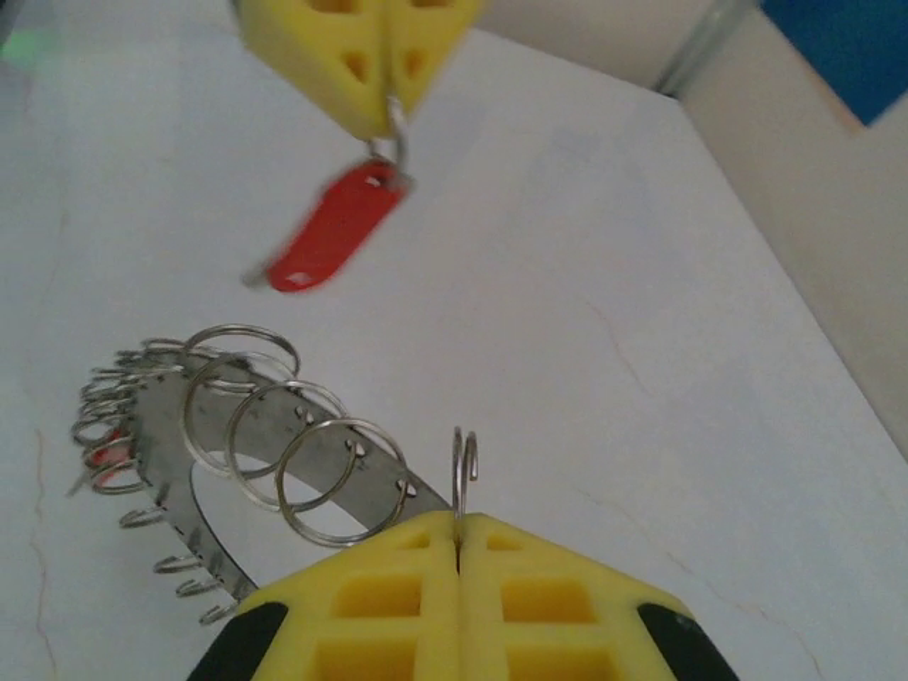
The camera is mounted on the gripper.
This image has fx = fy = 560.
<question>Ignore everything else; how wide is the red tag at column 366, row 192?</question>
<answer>1.3 cm</answer>
